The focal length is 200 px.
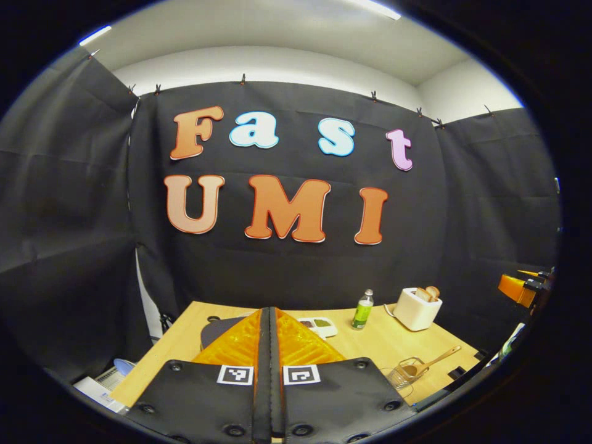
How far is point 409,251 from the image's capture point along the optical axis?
907mm

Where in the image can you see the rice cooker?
(216, 330)

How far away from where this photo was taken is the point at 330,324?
0.702 m

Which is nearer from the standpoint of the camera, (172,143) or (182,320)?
(182,320)

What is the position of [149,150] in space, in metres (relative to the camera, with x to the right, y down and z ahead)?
(-0.718, -0.425, 0.729)

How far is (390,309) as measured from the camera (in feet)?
2.689

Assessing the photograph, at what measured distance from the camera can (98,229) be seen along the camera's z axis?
51.2 centimetres

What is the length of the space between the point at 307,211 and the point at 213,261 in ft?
1.608

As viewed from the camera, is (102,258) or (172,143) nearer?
(102,258)

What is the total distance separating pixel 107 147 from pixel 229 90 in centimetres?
67.7

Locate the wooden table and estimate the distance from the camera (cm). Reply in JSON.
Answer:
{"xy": [393, 345], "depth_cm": 50.6}

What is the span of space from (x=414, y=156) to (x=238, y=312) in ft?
4.132

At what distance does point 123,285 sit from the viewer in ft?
2.128

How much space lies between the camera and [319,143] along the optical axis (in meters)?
0.828

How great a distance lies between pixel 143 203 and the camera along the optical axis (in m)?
0.758

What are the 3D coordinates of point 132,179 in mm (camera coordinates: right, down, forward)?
(-803, -255, 716)

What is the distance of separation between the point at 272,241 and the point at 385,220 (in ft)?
1.786

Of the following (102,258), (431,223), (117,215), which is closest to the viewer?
(102,258)

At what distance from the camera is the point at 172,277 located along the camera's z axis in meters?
0.917
